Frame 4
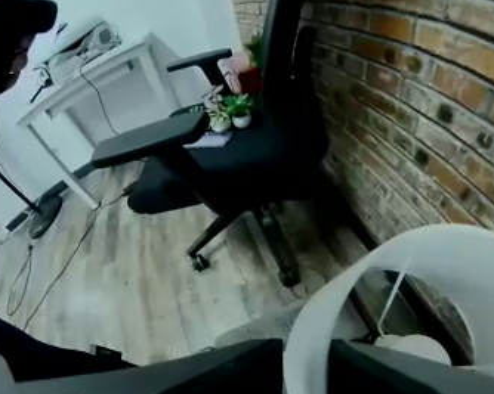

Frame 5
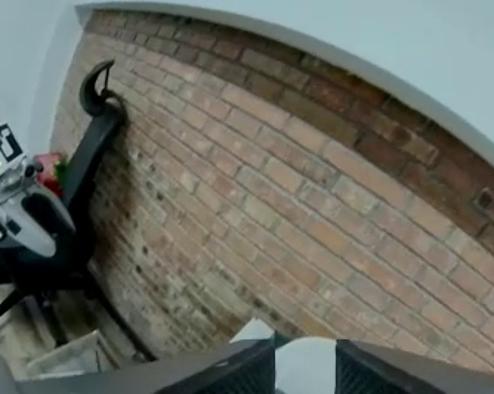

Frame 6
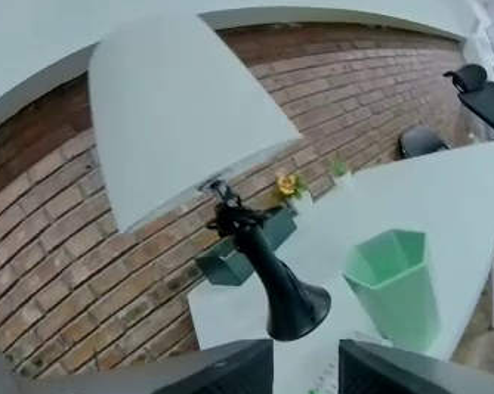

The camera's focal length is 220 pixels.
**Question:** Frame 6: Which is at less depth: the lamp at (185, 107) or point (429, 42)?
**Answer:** lamp at (185, 107)

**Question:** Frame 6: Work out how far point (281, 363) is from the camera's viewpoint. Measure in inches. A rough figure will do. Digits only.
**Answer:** 8

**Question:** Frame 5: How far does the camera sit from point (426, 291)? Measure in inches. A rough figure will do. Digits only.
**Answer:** 15

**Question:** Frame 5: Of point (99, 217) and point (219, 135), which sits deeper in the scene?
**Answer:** point (99, 217)

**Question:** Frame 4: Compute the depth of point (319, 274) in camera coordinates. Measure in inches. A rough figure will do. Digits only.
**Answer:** 30

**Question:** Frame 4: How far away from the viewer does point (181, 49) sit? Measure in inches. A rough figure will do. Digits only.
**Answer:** 57

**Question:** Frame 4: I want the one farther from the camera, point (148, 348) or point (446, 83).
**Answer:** point (148, 348)

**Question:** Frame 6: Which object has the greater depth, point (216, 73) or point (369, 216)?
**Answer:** point (369, 216)

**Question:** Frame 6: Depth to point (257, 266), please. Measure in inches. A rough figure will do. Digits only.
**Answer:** 10

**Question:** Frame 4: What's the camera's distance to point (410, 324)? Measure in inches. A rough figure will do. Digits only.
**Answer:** 21

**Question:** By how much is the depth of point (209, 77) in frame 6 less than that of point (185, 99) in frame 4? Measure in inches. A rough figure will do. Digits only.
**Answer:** 63

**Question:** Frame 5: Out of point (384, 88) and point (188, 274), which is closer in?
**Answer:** point (384, 88)

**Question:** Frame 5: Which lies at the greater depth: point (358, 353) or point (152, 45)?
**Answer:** point (152, 45)

